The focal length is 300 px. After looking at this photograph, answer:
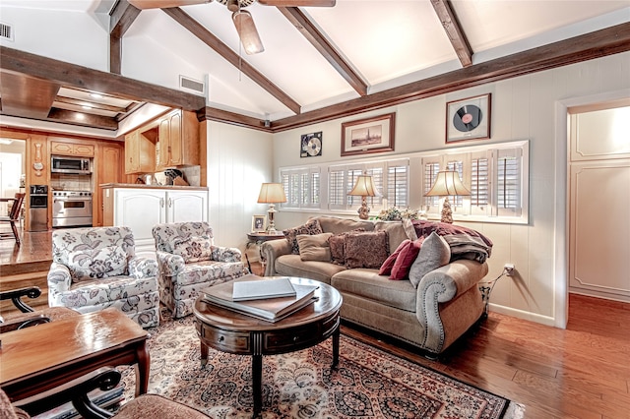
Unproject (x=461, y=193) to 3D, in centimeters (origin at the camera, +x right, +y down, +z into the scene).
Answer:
(148, -16, 307)

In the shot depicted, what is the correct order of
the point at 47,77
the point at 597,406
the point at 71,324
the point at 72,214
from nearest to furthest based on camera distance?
the point at 71,324 < the point at 597,406 < the point at 47,77 < the point at 72,214

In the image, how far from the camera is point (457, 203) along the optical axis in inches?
138

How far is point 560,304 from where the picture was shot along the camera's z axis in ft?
9.34

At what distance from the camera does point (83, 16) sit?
12.1 feet

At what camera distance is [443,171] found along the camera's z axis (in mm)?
3389

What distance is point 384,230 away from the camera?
3.28 m

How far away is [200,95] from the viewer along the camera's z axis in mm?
4855

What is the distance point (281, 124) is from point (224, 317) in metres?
4.35

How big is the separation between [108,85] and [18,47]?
0.85m

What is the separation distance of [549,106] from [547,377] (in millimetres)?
2375

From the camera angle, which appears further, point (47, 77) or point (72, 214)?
point (72, 214)

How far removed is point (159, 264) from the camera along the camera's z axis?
321cm

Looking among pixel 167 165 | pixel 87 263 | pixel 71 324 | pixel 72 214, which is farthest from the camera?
pixel 72 214

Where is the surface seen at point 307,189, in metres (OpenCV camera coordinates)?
(-0.13, -0.34, 5.17)

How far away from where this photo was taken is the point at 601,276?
371cm

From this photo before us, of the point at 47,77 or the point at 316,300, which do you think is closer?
the point at 316,300

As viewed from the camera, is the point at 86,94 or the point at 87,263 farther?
the point at 86,94

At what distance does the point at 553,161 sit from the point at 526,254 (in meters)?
0.93

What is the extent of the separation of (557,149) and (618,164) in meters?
1.51

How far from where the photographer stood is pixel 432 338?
2215mm

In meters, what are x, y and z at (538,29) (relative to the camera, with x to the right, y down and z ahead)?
(2.11, -1.69, 2.87)

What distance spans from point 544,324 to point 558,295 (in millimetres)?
310
